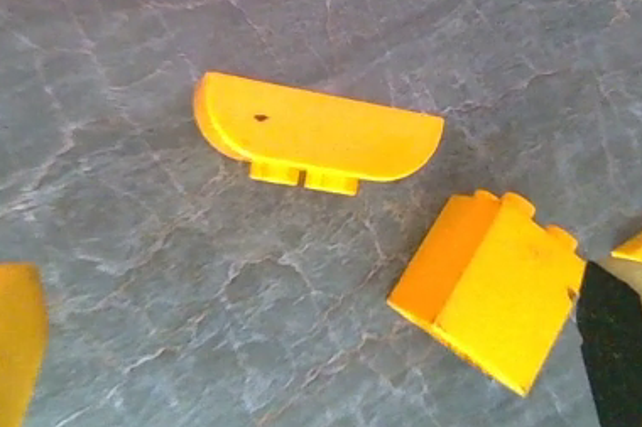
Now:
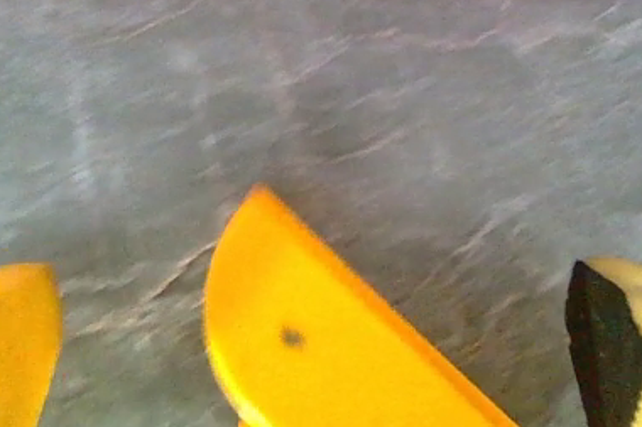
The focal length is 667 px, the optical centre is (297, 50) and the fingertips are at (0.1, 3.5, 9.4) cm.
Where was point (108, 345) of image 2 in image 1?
[7, 223]
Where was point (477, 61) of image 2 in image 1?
[207, 12]
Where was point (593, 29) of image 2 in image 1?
out of view
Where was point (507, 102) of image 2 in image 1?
[229, 33]
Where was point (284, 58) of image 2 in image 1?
[89, 30]
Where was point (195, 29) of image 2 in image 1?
[26, 22]
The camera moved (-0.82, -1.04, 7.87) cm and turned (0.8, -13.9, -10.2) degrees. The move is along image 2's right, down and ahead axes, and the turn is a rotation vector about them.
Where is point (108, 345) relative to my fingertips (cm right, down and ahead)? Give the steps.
In image 1: (7, 223)
Lens distortion: small
With the camera's turn undone = (7, 223) rotated by (-0.8, 13.9, 10.2) degrees = (159, 183)
Shift in y = 183 − 345 = -162 px
Pixels from centre = 183 − 50 = 133 px
Depth = (focal length × move down − pixels from centre × move ahead) / shift = (667 × (-1.04) − 133 × 7.87) / (-162) = (-693.68 − 1046.71) / (-162) = -1740.39 / (-162) = 10.7 cm
Right of the camera = (x − centre x) × depth / focal length = (108 − 297) × 10.7 / 667 = -3.0 cm
Down from the camera = (y − centre y) × depth / focal length = (345 − 50) × 10.7 / 667 = 4.7 cm
From the fingertips = (right, down, depth) − fingertips = (-3.0, 4.7, 10.7) − (0.1, 3.5, 9.4) = (-3.1, 1.2, 1.3) cm
Is that point where the fingertips would close? maybe
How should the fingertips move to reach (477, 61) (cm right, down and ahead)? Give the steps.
In image 1: (207, 12)
Lens distortion: small
With the camera's turn undone = (207, 12) rotated by (-0.8, 13.9, 10.2) degrees = (376, 21)
Shift in x = 376 − 477 = -101 px
Pixels from centre = 376 − 297 = 79 px
Depth = (focal length × move right − pixels from centre × move ahead) / shift = (667 × (-0.82) − 79 × 7.87) / (-101) = (-546.94 − 621.73) / (-101) = -1168.67 / (-101) = 11.6 cm
Right of the camera = (x − centre x) × depth / focal length = (477 − 297) × 11.6 / 667 = 3.1 cm
Down from the camera = (y − centre y) × depth / focal length = (61 − 50) × 11.6 / 667 = 0.2 cm
From the fingertips = (right, down, depth) − fingertips = (3.1, 0.2, 11.6) − (0.1, 3.5, 9.4) = (3.0, -3.3, 2.2) cm
Is that point where the fingertips would close? no
